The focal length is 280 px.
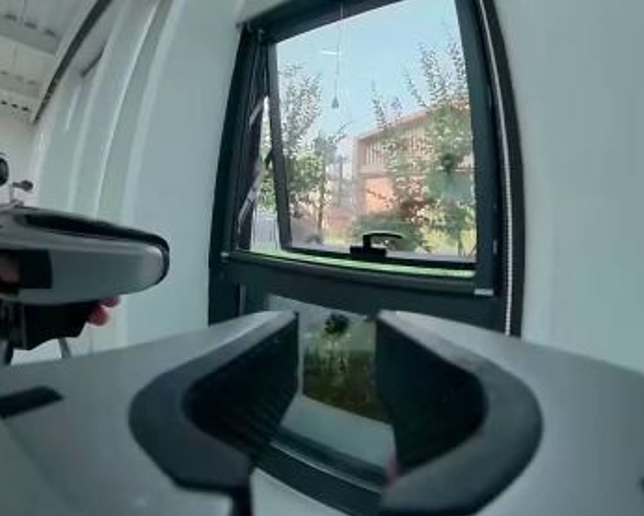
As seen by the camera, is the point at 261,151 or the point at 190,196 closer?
the point at 190,196

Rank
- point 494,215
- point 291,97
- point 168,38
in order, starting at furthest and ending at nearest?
point 291,97 > point 168,38 > point 494,215

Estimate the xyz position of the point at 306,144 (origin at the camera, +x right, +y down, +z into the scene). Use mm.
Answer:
(-55, -367, 864)

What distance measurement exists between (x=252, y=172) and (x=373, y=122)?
42.0cm

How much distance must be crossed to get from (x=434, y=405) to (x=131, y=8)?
2000mm

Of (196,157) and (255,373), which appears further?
(196,157)

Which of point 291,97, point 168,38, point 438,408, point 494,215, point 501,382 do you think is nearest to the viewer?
point 501,382

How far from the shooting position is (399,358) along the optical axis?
4.04 inches

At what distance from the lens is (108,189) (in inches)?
44.10

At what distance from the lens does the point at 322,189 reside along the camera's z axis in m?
0.876

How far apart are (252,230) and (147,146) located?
1.384 ft

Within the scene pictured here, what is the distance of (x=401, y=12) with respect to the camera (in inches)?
22.46

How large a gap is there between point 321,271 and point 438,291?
0.850 feet

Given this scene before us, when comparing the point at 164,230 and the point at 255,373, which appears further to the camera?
the point at 164,230

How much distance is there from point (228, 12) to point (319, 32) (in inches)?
12.46

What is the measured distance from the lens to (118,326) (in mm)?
656

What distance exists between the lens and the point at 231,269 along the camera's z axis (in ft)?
2.685

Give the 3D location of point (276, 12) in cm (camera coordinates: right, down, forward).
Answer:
(-15.5, -73.7, 64.1)

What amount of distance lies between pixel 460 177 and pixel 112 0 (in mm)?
2479

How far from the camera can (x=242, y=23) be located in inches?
27.18

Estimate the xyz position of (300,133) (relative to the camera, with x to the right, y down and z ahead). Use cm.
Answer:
(-7.5, -40.7, 86.2)

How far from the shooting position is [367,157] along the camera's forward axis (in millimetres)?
767

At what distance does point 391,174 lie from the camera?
743 mm
